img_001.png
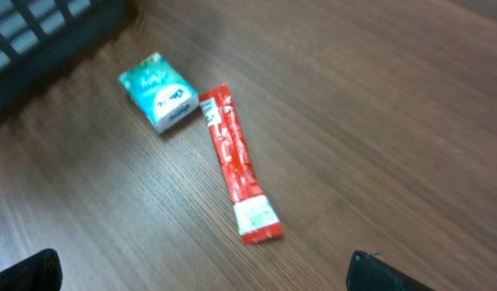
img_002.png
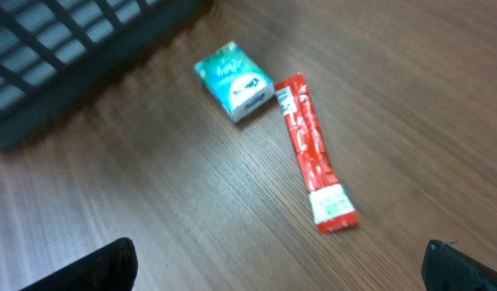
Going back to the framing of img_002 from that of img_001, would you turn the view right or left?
Left
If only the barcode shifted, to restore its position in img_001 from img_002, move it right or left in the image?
Left
